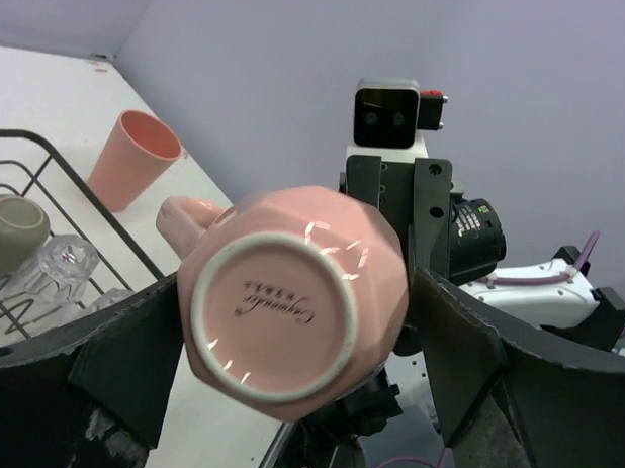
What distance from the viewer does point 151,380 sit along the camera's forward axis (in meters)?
0.118

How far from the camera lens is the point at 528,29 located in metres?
0.605

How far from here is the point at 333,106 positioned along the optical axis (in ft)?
2.397

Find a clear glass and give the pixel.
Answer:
(63, 266)

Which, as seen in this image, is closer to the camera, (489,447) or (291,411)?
(489,447)

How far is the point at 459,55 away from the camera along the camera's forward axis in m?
0.645

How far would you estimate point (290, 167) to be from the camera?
0.787 m

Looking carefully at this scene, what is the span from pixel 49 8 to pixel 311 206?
731 mm

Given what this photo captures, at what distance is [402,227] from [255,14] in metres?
0.667

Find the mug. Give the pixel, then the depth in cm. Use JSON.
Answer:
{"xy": [295, 301], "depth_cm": 12.0}

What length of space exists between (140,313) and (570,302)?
43.3 centimetres

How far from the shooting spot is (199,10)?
2.479ft

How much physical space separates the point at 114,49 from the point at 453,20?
65.3 centimetres

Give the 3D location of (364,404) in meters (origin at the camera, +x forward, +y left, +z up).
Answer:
(0.488, -0.065, -0.213)

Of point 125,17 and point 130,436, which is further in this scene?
point 125,17

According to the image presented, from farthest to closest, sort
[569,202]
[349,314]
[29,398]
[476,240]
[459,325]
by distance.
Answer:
1. [569,202]
2. [476,240]
3. [349,314]
4. [459,325]
5. [29,398]

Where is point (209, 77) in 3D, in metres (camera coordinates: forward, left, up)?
(0.787, 0.204, 0.312)

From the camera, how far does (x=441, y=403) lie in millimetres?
114

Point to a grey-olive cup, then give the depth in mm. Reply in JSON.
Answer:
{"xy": [14, 225], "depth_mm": 363}

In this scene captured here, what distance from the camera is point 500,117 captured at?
652 millimetres
